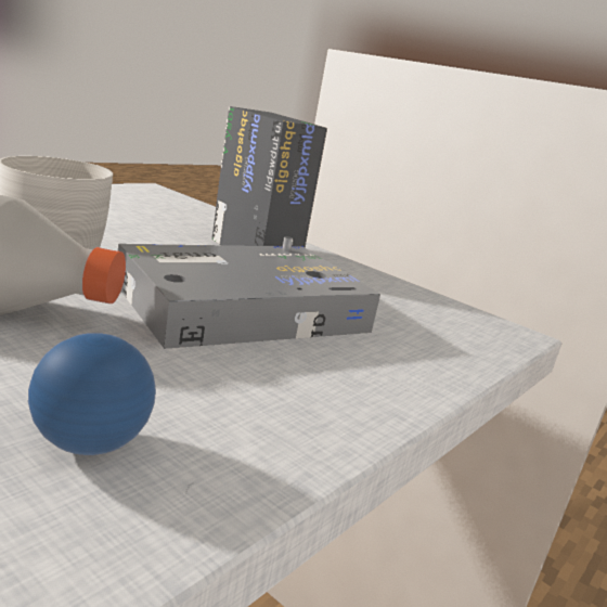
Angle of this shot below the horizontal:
20°
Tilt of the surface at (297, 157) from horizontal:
90°
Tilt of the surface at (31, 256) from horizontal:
65°
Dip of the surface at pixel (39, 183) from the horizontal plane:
90°
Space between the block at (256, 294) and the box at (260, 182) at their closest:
2.5 cm
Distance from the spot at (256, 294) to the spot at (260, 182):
16.1 cm
